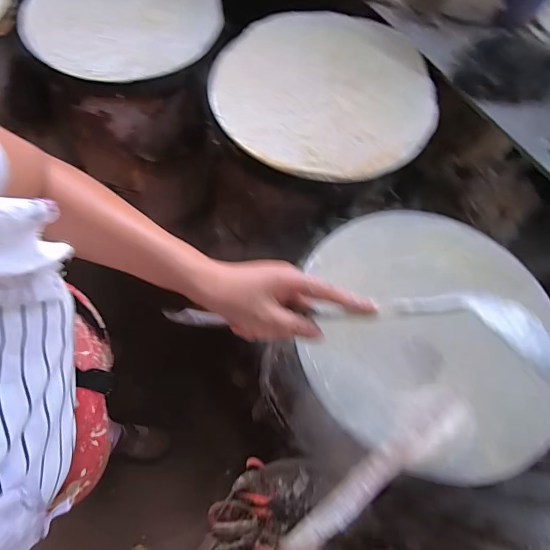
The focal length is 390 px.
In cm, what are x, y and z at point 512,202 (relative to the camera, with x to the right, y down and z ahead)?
(47.5, -14.9, 86.8)

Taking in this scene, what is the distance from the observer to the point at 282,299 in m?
0.34

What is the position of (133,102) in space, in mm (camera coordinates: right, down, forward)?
(-264, -320, 690)

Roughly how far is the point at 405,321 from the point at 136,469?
103.0 cm

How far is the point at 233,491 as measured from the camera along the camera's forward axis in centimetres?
75.6

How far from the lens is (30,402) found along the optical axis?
26.0 cm

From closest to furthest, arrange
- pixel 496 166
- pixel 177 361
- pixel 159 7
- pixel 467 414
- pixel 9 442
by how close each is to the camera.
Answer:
pixel 9 442 → pixel 467 414 → pixel 159 7 → pixel 496 166 → pixel 177 361

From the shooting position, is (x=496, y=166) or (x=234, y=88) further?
(x=496, y=166)

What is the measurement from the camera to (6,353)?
0.24 m

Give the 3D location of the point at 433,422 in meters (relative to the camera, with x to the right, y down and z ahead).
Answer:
(0.186, 0.178, 0.500)

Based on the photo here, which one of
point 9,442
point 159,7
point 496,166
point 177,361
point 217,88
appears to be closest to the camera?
point 9,442

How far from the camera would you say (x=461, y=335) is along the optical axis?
21.22 inches

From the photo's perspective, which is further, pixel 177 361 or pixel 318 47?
pixel 177 361

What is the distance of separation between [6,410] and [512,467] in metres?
0.56

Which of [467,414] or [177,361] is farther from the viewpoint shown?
[177,361]

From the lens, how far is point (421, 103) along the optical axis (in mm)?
671

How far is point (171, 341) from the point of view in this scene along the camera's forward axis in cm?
124.2

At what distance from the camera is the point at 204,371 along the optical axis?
1234 millimetres

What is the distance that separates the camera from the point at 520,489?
0.74 meters

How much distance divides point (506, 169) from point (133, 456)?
3.920 feet

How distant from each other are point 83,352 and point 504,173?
2.908 feet

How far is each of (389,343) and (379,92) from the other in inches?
16.37

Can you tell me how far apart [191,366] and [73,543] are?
57.4 cm
